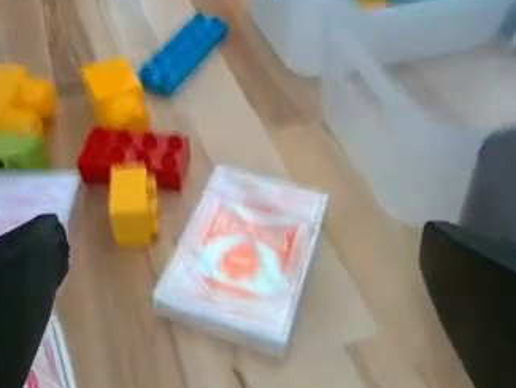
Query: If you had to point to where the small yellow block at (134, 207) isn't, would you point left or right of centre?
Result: Right.
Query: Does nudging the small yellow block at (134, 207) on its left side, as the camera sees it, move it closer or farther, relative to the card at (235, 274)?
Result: Closer.
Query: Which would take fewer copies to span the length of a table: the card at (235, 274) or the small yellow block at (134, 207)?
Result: The card.
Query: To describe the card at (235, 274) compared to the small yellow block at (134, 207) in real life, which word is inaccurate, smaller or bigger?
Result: Smaller.
